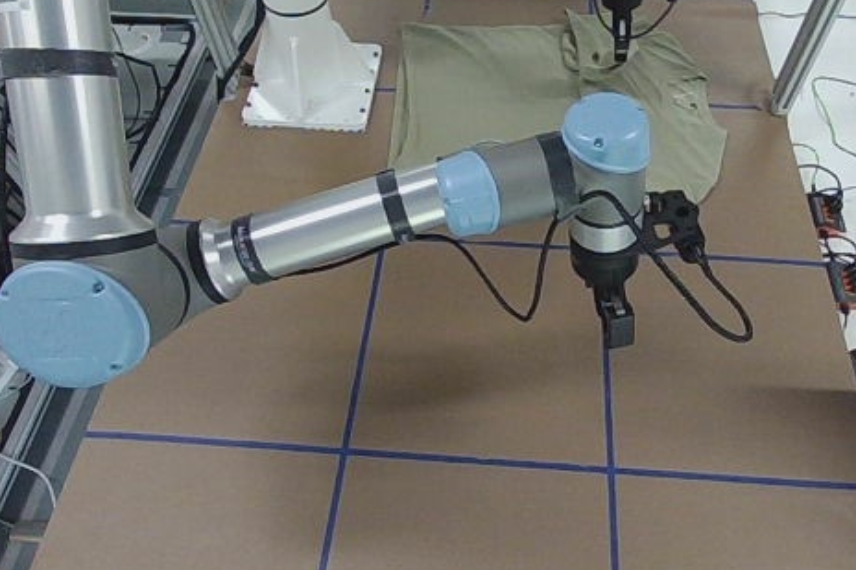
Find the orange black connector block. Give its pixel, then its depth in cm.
(825, 205), 138.1 cm
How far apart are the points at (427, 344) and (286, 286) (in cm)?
27.3
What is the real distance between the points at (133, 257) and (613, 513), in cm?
72.2
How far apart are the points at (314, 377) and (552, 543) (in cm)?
44.4
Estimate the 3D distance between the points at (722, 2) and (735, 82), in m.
0.290
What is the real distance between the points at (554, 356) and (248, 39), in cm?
92.5
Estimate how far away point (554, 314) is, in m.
1.160
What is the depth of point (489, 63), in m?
1.532
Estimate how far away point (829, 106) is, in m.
1.618
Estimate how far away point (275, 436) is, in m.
1.038
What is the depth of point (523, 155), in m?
0.602
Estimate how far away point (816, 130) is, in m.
1.570
